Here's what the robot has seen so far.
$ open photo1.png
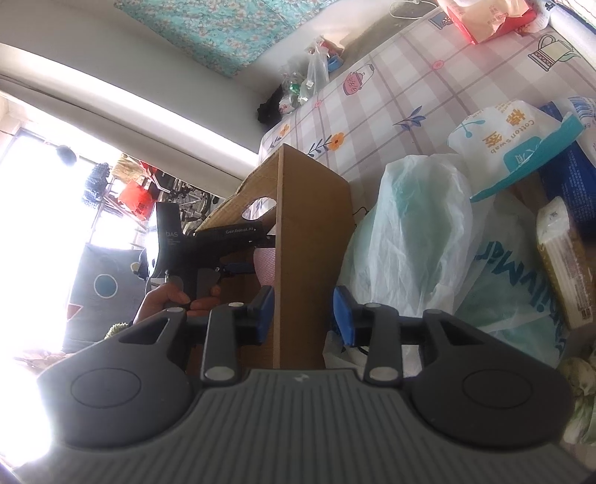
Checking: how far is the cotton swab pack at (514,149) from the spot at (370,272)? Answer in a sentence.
The spot at (370,272) lies at a distance from the cotton swab pack at (514,149) of about 15.2cm.
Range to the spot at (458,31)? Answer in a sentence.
In this image, the depth of the spot at (458,31) is roughly 31.4cm.
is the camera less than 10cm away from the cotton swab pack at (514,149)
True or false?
false
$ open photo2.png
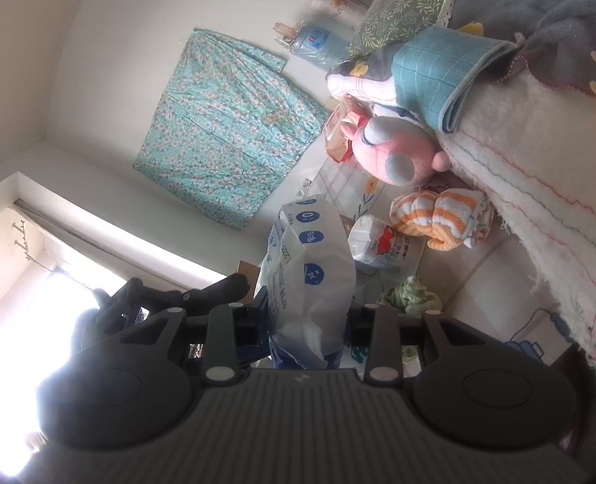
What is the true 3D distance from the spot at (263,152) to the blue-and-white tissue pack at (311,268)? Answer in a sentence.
The blue-and-white tissue pack at (311,268) lies at a distance from the spot at (263,152) of about 230.9cm.
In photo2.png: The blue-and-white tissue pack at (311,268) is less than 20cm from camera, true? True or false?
true
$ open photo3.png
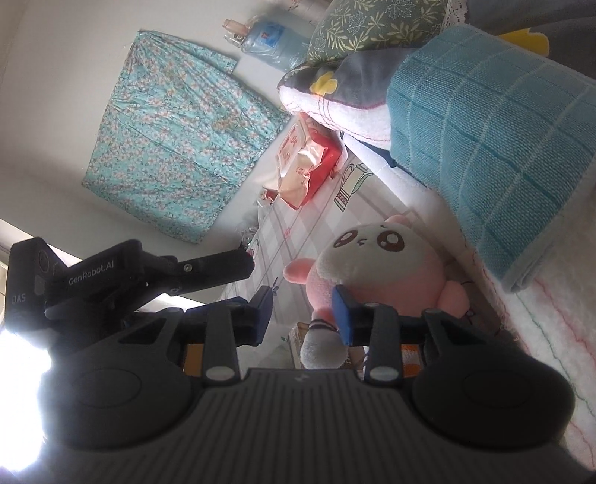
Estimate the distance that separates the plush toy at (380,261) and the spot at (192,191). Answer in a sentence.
The Euclidean distance from the plush toy at (380,261) to the spot at (192,191) measures 224.9cm.
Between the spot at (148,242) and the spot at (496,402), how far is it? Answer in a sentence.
The straight-line distance between the spot at (496,402) and the spot at (148,242) is 250.7cm.
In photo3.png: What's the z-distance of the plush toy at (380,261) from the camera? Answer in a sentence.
The distance from the camera to the plush toy at (380,261) is 13.5cm.
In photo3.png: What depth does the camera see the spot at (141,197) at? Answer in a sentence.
Seen from the camera, the spot at (141,197) lies at a depth of 210.0cm.
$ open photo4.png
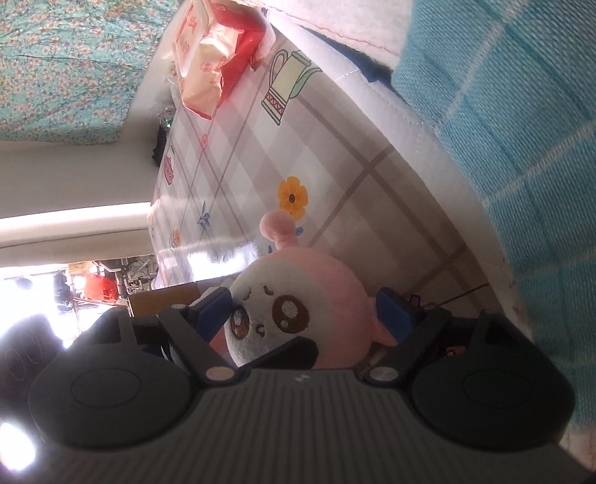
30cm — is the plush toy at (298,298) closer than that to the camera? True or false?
true
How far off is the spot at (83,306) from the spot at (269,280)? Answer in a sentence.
Between the spot at (269,280) and the spot at (83,306), the distance is 365.2cm.
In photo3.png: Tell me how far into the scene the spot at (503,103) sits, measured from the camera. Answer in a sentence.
Seen from the camera, the spot at (503,103) lies at a depth of 10.2cm.
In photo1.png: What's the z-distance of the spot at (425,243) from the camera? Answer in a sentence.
Relative to the camera, the spot at (425,243) sits at a depth of 18.3cm.
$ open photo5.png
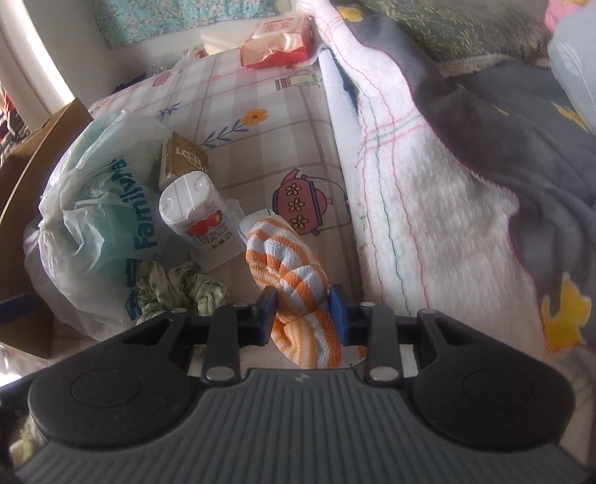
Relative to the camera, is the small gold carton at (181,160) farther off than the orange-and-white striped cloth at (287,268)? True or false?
true
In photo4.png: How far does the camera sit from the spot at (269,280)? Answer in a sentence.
The z-distance from the camera to the spot at (269,280) is 13.1cm.
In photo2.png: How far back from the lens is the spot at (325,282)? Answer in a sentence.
The camera sees the spot at (325,282) at a depth of 10.8cm.
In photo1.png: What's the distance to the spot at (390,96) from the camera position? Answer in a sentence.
From the look of it, the spot at (390,96) is 39.9cm from the camera.
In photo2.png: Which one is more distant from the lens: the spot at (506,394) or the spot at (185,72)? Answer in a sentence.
Between the spot at (506,394) and the spot at (185,72), the greater distance from the camera belongs to the spot at (185,72).
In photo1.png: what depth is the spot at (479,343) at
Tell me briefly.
The depth of the spot at (479,343) is 6.4cm.
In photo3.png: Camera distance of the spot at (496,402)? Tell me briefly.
The spot at (496,402) sits 4.0cm from the camera.
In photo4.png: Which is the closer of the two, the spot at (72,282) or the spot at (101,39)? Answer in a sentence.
Out of the spot at (72,282) and the spot at (101,39), closest to the camera is the spot at (101,39).
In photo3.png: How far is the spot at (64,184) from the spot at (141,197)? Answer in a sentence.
A straight line from the spot at (64,184) to the spot at (141,197) would be 91.5cm long.
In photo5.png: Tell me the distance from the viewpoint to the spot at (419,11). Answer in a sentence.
Seen from the camera, the spot at (419,11) lies at a depth of 30.5cm.
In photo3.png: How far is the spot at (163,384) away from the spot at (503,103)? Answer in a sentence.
The distance from the spot at (163,384) to the spot at (503,103) is 17.2cm.
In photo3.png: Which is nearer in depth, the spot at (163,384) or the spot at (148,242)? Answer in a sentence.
Measured from the camera, the closer of the spot at (163,384) and the spot at (148,242) is the spot at (163,384).
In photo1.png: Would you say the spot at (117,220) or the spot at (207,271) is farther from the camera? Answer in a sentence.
Seen from the camera, of the spot at (117,220) and the spot at (207,271) the further one is the spot at (117,220).
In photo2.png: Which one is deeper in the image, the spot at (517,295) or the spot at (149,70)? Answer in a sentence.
As for the spot at (149,70) and the spot at (517,295), the farther away is the spot at (149,70).
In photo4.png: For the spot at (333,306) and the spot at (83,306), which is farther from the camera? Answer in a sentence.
Comparing how far the spot at (333,306) and the spot at (83,306) are from the camera, the farther is the spot at (83,306).
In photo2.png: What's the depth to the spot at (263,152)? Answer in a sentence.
In camera coordinates, the spot at (263,152) has a depth of 229.6cm.
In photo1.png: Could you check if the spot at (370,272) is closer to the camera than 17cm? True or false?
false
